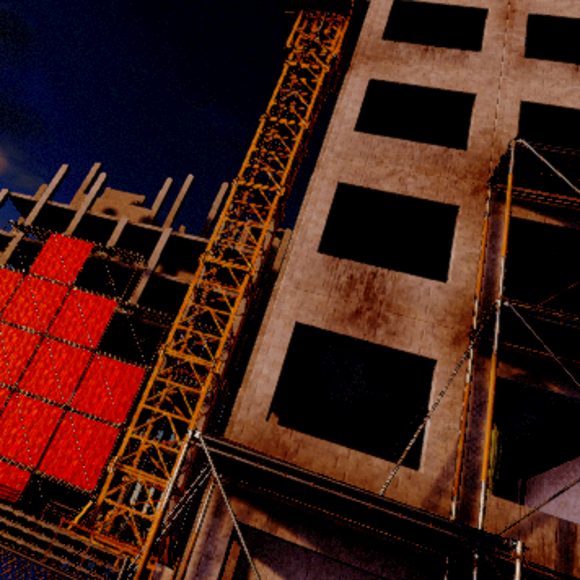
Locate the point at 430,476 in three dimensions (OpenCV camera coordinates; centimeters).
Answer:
(241, 326, 994)

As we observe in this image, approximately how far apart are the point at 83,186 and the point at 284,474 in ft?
158

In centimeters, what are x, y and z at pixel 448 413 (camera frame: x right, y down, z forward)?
(290, 226, 1048)

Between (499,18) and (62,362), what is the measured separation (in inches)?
1212

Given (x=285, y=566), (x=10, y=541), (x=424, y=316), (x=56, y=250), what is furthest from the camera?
(x=56, y=250)

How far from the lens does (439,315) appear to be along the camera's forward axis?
11.4m

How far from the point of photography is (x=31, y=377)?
33.2m

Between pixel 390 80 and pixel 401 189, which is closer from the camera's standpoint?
pixel 401 189

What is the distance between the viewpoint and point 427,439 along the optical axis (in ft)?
33.6

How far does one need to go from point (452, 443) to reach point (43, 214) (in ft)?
145

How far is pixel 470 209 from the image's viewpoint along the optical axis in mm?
12778

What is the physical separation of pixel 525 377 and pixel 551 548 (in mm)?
2900

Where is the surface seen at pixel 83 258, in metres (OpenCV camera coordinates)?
(-15.68, -2.46, 37.68)

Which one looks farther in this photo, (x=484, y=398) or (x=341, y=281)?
(x=341, y=281)

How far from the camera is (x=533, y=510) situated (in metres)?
9.56

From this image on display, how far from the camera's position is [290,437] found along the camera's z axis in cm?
1016

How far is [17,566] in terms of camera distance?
6.11 metres

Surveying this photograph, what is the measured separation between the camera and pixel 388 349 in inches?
441

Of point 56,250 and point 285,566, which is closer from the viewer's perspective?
point 285,566

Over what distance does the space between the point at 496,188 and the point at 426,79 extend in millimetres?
4313

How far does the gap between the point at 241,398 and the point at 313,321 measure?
2203 mm

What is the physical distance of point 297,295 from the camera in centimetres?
1160

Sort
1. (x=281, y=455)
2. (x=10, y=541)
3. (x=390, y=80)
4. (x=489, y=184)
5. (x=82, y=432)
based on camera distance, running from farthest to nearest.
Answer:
(x=82, y=432) → (x=10, y=541) → (x=390, y=80) → (x=489, y=184) → (x=281, y=455)
